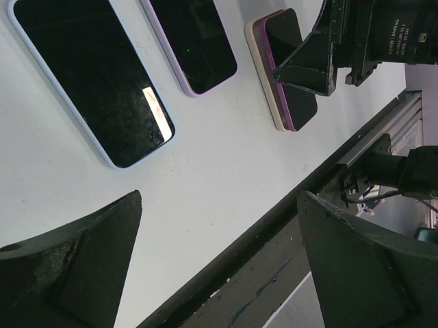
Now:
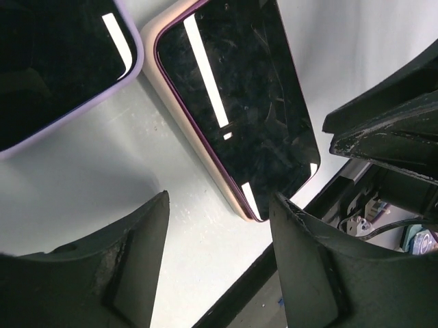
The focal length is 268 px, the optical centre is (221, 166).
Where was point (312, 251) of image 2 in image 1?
on the gripper
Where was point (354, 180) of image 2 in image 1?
[347, 164]
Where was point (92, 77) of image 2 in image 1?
[224, 74]
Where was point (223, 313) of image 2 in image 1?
[266, 231]
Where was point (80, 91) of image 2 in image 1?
[220, 78]
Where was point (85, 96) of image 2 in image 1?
[221, 80]
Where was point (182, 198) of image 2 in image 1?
[247, 138]
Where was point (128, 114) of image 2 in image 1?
[229, 92]
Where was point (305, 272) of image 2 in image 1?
on the gripper
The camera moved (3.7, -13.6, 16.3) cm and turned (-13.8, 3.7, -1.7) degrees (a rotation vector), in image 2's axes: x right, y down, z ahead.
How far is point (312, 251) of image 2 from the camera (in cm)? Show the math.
Match in image 1: it moves with the camera, so can't triangulate
Estimated depth: about 7.8 cm
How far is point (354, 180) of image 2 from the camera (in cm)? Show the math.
Match in image 1: (347, 164)
Lens distortion: small
With the camera's turn undone = (347, 164) rotated by (13.8, -3.7, 1.7) degrees = (331, 103)
Shift in y = 103 - 180 = -77 px
Pixels from centre = 103 - 166 = -63 px
Depth = (focal length * move down - pixels from centre * move ahead) / shift = (268 * (-13.6) - (-63) * 16.3) / (-77) = (-3644.8 - (-1026.9)) / (-77) = -2617.9 / (-77) = 34.0 cm
